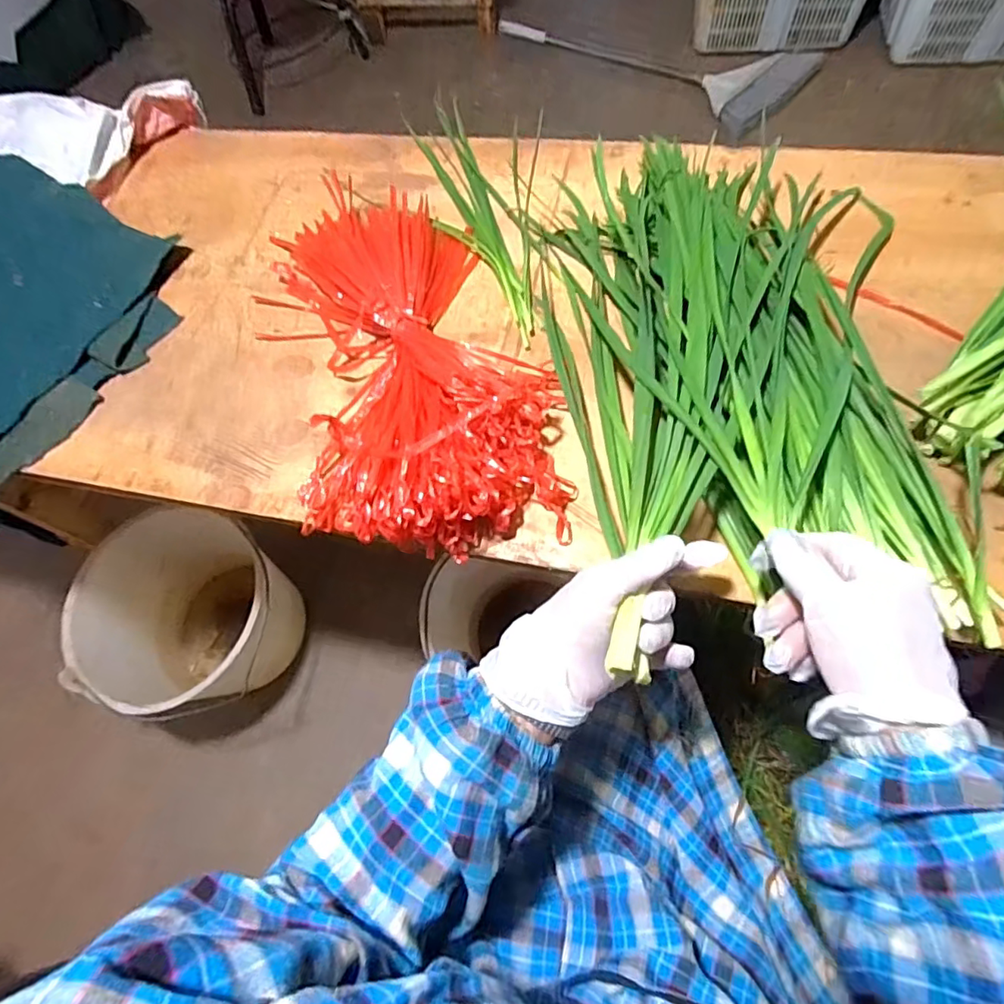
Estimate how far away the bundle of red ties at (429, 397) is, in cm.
49.3
